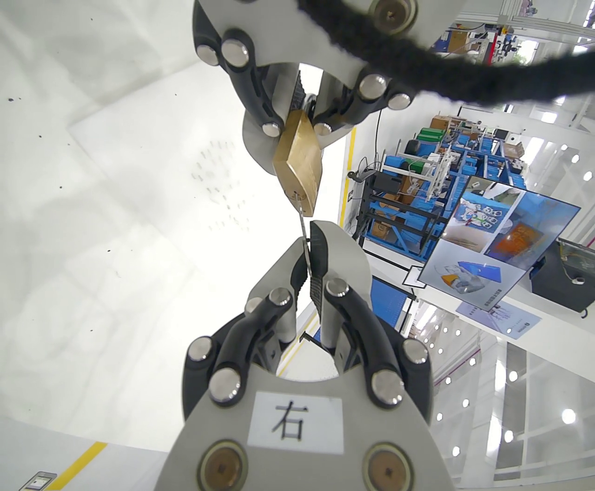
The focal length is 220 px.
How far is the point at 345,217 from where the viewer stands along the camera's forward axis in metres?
2.69

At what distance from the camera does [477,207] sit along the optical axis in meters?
1.81

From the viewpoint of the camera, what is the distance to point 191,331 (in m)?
0.32

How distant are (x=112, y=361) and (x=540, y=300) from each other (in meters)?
3.99

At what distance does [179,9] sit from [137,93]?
0.07 m

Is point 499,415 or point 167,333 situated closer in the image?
point 167,333

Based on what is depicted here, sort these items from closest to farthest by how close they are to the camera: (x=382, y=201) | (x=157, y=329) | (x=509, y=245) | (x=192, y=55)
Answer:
(x=192, y=55) → (x=157, y=329) → (x=509, y=245) → (x=382, y=201)

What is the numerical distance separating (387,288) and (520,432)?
4836 mm

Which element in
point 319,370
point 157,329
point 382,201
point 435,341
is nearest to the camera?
point 157,329

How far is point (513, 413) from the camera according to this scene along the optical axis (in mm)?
4466

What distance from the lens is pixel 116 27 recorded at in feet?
0.43

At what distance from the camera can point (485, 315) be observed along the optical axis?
297.0 cm

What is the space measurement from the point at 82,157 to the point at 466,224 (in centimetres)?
243.9

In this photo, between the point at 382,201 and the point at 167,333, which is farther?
the point at 382,201

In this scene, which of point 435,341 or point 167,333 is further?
point 435,341

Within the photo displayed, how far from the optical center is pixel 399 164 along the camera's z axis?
303.6cm

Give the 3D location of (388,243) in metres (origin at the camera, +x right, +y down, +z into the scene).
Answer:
(1.219, 0.108, 3.085)

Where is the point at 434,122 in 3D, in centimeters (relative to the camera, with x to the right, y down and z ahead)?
(315.1, -268.8, 509.3)

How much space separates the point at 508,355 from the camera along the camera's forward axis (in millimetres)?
5115

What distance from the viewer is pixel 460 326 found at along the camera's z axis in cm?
590.3

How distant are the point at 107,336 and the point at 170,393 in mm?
195

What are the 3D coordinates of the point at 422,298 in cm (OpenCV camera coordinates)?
(189.6, 98.6, 340.6)

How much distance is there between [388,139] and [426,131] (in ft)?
6.97
